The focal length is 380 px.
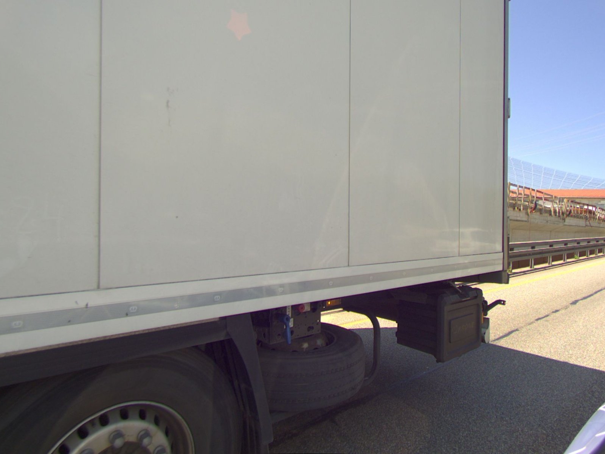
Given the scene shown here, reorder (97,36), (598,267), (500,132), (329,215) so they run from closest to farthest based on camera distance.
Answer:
(97,36), (329,215), (500,132), (598,267)

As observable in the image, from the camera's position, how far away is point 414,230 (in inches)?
96.7

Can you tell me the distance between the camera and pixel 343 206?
69.7 inches

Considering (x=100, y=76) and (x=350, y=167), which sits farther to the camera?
(x=350, y=167)

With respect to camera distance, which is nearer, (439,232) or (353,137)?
(353,137)

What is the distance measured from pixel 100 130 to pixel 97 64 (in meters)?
0.19

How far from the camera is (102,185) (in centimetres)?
129

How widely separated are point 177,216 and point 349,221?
779 mm

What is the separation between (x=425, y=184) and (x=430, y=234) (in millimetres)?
337

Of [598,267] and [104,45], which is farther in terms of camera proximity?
[598,267]

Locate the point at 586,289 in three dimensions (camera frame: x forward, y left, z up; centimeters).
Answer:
(884, -680, -143)

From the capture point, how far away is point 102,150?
123cm

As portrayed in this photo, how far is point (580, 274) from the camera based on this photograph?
11546mm

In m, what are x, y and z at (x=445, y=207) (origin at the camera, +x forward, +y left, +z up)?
(2.69, -1.04, 0.13)

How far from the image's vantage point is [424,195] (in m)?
2.50

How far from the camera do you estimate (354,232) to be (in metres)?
2.10

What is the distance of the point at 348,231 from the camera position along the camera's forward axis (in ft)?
6.78

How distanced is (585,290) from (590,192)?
83463 millimetres

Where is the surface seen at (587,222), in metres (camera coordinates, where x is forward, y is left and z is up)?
(39.05, -30.18, 0.48)

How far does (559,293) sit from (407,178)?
791cm

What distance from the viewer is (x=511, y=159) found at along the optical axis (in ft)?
10.9

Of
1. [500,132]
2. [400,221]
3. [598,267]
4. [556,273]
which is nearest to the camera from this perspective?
[400,221]

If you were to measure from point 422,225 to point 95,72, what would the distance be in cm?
200
